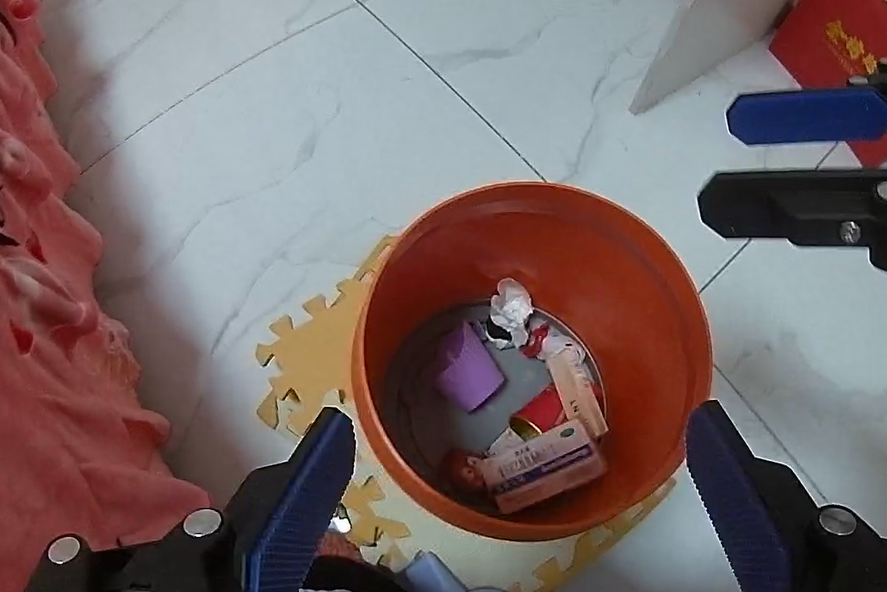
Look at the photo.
[request] Find a small lilac plastic cup. Give the pixel, then the depth in centimeters.
[reply] (466, 366), 54.1 centimeters
[request] Point to a crumpled white paper wad.
[reply] (513, 309)
[request] is there a yellow foam puzzle mat here
Yes or no?
[reply] Yes.
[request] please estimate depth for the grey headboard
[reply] Not in the image.
